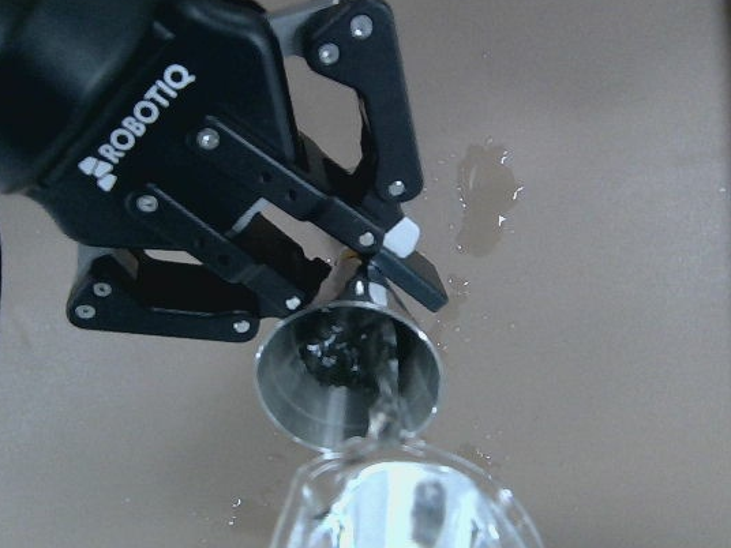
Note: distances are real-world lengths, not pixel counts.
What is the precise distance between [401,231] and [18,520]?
0.381 metres

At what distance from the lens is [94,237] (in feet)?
0.608

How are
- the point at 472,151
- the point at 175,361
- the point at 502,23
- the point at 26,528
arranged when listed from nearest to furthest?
the point at 502,23 → the point at 472,151 → the point at 175,361 → the point at 26,528

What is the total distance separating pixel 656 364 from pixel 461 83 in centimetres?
19.6

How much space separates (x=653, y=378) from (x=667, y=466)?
0.061m

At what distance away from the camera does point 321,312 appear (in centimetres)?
18.2

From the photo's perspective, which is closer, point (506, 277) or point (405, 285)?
point (405, 285)

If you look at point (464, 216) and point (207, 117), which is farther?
point (464, 216)

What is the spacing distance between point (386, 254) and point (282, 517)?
0.261 metres

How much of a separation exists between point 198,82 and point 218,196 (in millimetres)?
34

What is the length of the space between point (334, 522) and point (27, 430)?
0.341 metres

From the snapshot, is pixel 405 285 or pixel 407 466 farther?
pixel 405 285

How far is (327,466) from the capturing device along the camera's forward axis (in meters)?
0.157

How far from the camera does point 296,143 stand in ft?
0.607

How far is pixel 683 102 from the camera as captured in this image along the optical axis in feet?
1.067

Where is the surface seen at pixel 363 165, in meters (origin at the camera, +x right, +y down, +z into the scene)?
(-0.001, -0.035, 0.202)

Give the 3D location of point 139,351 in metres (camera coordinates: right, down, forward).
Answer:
(-0.139, 0.047, 0.383)

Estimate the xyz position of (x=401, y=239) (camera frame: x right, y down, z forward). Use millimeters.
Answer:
(12, -11, 208)

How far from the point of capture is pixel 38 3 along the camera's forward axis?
0.437 feet

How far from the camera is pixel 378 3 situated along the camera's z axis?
16.2 cm

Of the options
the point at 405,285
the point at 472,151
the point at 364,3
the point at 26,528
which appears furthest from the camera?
the point at 26,528

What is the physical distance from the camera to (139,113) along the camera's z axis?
16.5cm

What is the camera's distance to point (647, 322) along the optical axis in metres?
0.363
